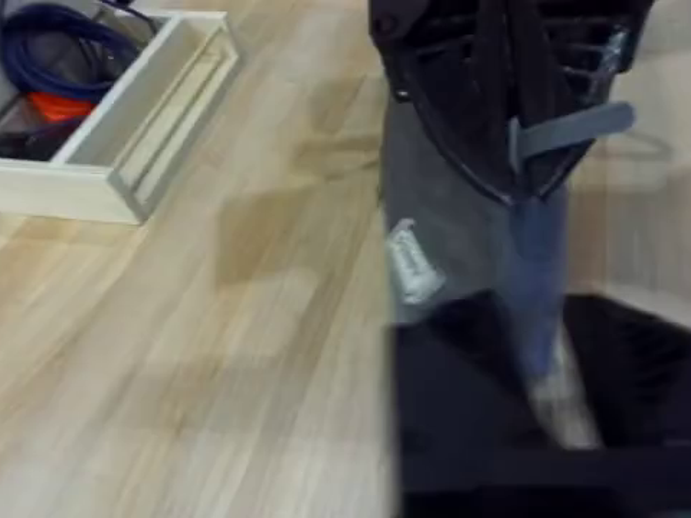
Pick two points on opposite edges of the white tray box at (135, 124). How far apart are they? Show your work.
Actual span ≈ 20.0 cm
Edges: (2, 212), (237, 57)
Span in the image = √((237 - 2)² + (212 - 57)²) = 282 px
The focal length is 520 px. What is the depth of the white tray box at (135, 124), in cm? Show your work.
Distance from the camera = focal length × actual span / span in the image = 520 × 20.0 / 282 = 36.9 cm
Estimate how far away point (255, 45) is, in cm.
45.0
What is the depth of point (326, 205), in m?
0.330
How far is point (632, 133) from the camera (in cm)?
34.6
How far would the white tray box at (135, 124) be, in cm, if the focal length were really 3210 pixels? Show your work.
Distance from the camera = focal length × actual span / span in the image = 3210 × 20.0 / 282 = 227.7 cm
